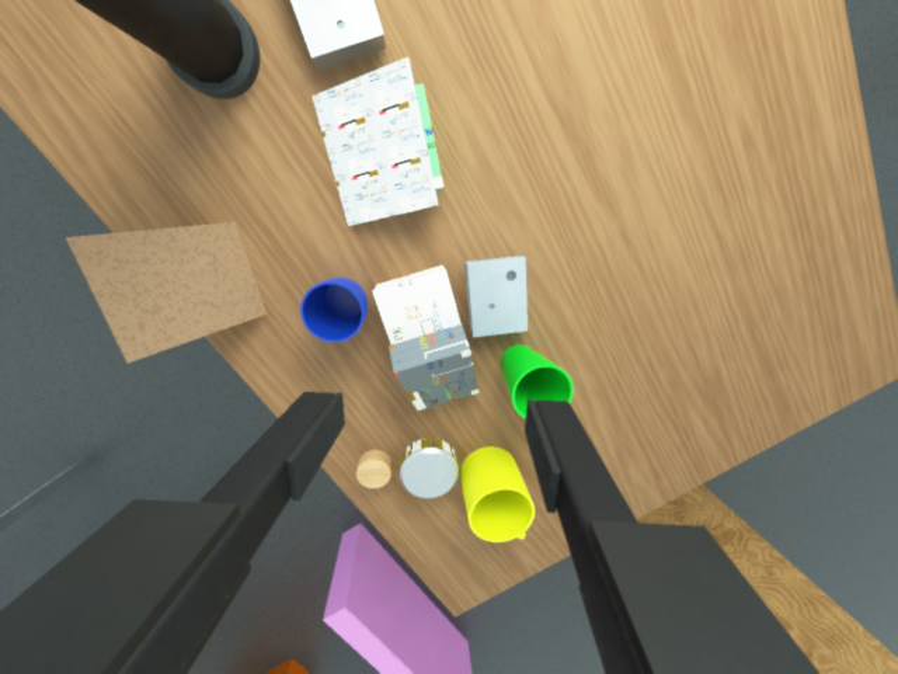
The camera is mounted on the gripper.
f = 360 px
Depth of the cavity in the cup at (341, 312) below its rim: 7.4 centimeters
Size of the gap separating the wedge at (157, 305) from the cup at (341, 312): 7.4 centimeters
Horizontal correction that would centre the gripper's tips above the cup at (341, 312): 9.8 centimeters
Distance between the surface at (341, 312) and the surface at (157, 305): 18.5 centimeters
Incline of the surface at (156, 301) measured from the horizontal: 59 degrees
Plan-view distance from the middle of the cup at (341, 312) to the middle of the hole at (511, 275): 21.2 centimeters
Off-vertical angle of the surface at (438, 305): 90 degrees
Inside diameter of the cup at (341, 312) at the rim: 6.2 centimeters
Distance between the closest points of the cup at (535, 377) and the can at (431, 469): 13.1 centimeters
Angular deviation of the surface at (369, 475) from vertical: 90 degrees
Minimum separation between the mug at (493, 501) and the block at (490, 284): 18.5 centimeters
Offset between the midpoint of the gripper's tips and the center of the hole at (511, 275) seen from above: 11.4 centimeters
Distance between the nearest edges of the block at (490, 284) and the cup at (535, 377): 2.4 centimeters
